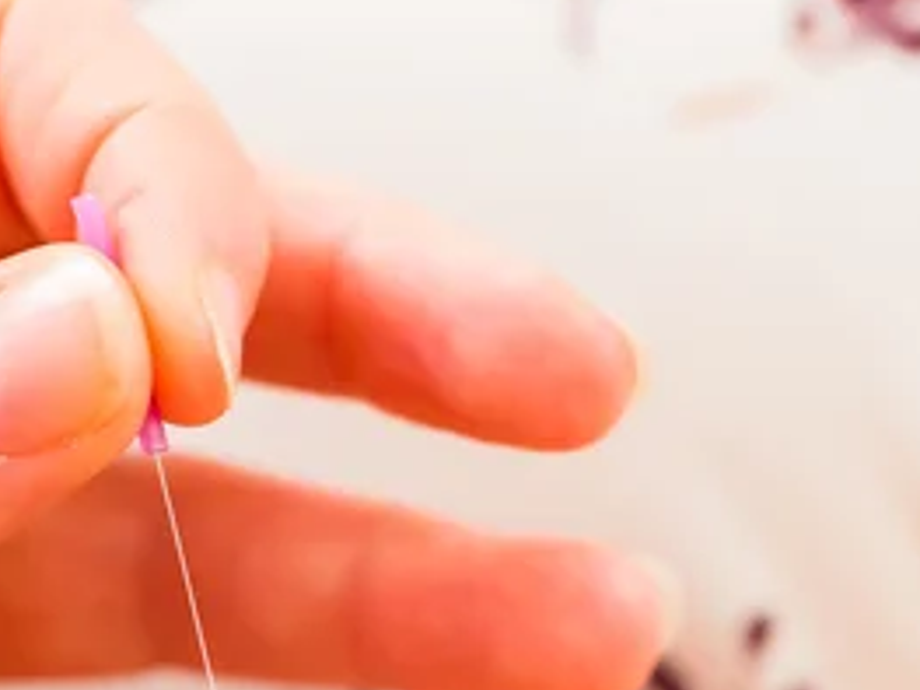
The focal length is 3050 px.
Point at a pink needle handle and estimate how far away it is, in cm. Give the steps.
Position in the image: (106, 250)
Endpoints: (85, 197), (159, 453)
Size in the image = sqrt((159 - 85)^2 + (453 - 197)^2) = 266 px
Physical size ≈ 2.0 cm
Depth = focal length * physical size / size in the image = 3050 * 2.0 / 266 = 22.9 cm
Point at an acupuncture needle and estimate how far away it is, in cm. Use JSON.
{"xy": [155, 450], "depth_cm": 23.4}
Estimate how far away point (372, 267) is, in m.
0.267
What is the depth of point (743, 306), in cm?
27.7
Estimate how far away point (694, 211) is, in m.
0.277
